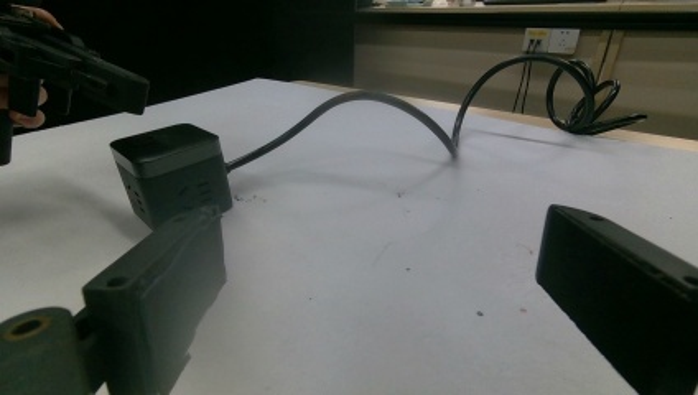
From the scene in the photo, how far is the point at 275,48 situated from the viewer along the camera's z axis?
1039 mm

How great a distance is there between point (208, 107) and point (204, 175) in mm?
325

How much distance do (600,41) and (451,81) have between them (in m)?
0.51

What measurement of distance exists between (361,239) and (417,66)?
1.48 m

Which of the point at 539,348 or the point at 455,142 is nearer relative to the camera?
the point at 539,348

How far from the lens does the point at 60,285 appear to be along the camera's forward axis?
0.21 meters

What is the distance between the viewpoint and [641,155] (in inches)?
12.71

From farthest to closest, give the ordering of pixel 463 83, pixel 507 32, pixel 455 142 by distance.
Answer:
pixel 463 83 > pixel 507 32 > pixel 455 142

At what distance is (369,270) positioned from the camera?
20.9 centimetres

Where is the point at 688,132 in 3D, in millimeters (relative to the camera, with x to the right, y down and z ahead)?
(1091, -207, 1140)

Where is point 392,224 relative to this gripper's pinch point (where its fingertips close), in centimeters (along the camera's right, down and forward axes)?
(2.2, 1.3, 13.6)

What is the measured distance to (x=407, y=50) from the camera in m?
1.56

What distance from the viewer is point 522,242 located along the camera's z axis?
0.22 metres

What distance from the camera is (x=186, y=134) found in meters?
0.25

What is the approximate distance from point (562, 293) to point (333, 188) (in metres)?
0.23

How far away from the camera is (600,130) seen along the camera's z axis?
1.212ft

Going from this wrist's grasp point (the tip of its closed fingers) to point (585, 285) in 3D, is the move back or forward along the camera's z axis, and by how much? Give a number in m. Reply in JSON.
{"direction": "back", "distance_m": 0.039}

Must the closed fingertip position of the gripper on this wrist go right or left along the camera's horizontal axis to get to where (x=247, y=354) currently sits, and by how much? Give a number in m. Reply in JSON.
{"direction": "left", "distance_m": 0.055}

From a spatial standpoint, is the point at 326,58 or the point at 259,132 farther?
the point at 326,58

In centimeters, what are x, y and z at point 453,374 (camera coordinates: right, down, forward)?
(4.4, 7.5, 15.0)

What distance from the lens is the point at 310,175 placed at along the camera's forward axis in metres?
0.32

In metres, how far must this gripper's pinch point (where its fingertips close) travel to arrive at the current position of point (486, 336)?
0.10

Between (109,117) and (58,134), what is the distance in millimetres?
71

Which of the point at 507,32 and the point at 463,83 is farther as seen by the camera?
the point at 463,83

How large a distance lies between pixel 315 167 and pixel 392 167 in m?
0.07

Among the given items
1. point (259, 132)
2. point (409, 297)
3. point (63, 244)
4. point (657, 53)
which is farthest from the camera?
point (657, 53)

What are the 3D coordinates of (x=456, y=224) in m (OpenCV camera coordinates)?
(0.074, 0.019, 0.245)
